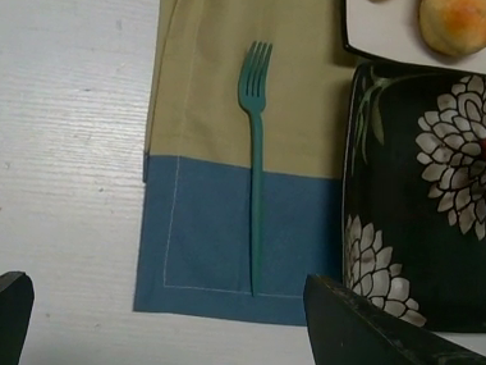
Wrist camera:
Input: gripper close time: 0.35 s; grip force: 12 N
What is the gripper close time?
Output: 0.35 s
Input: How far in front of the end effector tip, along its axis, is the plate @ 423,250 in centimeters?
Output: Around 14.8 cm.
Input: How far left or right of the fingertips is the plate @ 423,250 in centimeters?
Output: 18.7 cm right.
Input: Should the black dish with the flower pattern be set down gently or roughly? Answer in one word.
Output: Gently
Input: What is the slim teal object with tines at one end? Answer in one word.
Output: Fork
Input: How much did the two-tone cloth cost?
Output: Can't tell from the photo.
